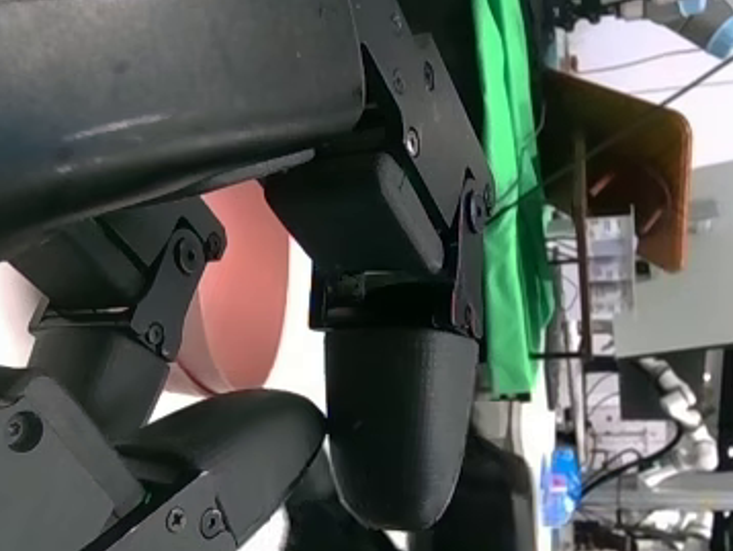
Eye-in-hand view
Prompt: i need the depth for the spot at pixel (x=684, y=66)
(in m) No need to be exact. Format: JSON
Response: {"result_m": 2.1}

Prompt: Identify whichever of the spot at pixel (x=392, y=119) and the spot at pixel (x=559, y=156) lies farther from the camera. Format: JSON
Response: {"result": "spot at pixel (x=559, y=156)"}

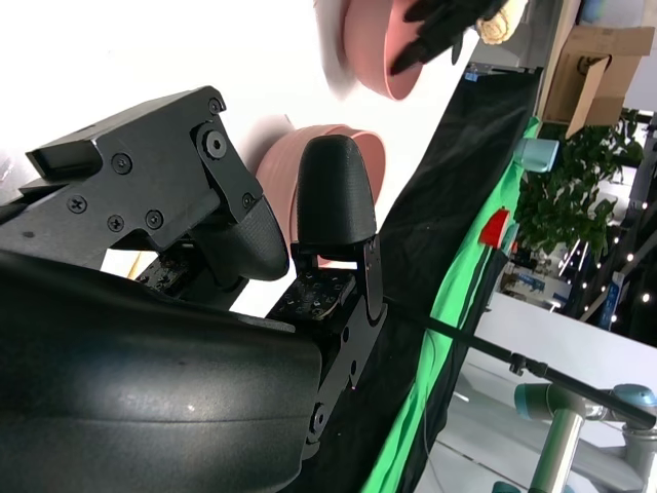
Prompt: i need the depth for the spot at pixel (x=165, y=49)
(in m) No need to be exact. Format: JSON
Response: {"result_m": 0.2}

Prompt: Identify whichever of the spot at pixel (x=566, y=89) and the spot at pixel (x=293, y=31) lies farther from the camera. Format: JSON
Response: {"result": "spot at pixel (x=566, y=89)"}

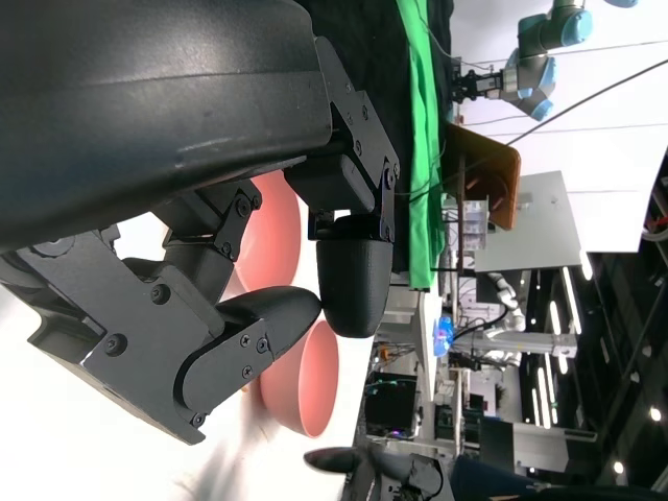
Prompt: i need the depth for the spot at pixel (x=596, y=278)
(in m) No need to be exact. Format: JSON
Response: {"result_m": 4.9}

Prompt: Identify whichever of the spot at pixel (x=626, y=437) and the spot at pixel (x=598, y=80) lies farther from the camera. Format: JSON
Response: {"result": "spot at pixel (x=626, y=437)"}

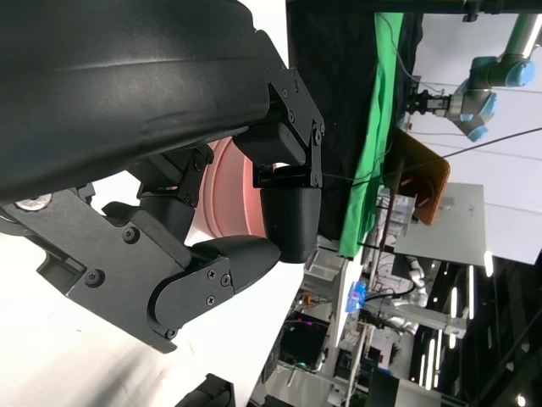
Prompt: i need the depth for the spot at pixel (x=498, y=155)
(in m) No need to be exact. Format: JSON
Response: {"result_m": 2.0}

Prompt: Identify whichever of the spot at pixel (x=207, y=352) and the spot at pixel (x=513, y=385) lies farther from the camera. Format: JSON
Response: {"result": "spot at pixel (x=513, y=385)"}

